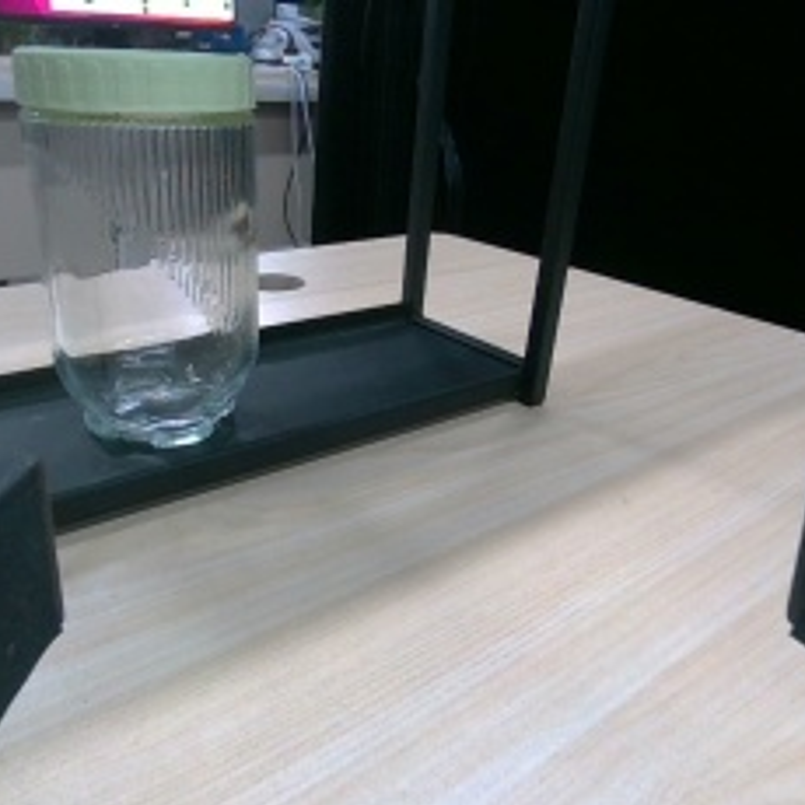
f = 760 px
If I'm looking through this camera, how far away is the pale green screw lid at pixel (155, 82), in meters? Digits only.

0.227

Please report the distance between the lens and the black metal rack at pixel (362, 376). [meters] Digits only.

0.374

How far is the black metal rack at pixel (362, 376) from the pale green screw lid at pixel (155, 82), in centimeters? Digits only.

17.8

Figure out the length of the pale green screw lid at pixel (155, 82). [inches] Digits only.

2.9

